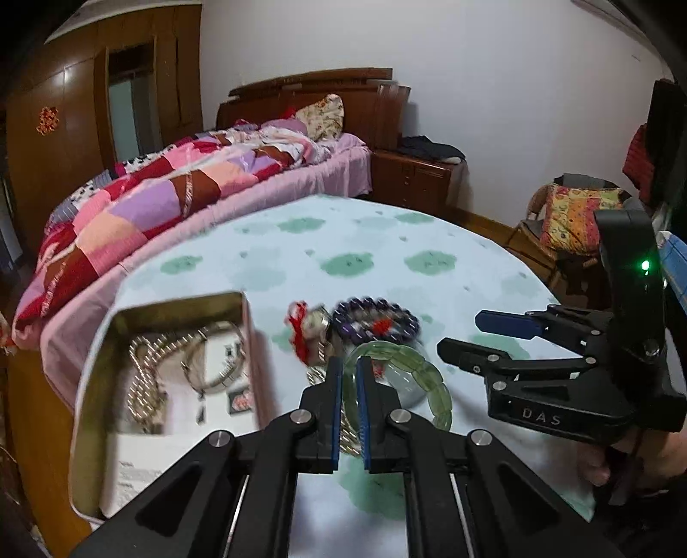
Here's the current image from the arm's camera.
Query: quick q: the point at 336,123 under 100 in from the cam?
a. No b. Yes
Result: b
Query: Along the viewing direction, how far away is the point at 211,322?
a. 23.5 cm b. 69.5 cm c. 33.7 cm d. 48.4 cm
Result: a
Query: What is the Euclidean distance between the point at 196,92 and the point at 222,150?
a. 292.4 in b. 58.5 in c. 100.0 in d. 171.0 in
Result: c
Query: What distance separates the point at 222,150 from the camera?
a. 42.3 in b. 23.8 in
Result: a
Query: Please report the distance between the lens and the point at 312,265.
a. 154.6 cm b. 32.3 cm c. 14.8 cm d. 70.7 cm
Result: b
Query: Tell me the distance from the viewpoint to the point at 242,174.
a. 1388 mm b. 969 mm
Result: b
